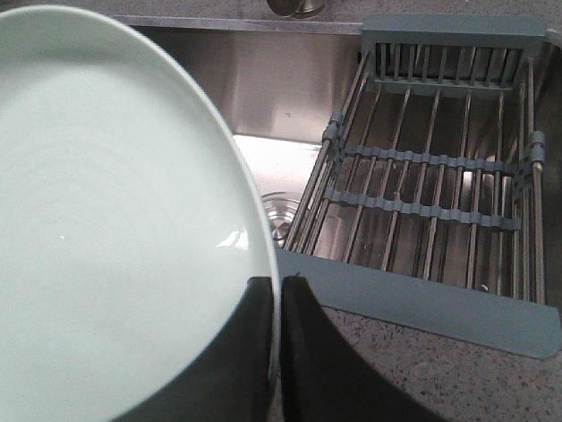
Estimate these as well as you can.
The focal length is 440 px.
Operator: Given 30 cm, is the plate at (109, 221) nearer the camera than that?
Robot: Yep
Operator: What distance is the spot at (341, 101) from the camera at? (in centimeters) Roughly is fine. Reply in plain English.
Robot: The depth of the spot at (341, 101) is 59 cm.
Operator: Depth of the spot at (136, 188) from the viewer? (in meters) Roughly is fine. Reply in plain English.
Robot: The spot at (136, 188) lies at roughly 0.16 m from the camera.
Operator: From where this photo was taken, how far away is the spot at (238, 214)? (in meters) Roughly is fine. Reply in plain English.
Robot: From the lens, the spot at (238, 214) is about 0.15 m away.
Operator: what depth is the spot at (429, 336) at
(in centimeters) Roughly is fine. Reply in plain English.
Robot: The estimated depth of the spot at (429, 336) from the camera is 28 cm.
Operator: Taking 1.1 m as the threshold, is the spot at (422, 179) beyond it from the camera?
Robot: Nope
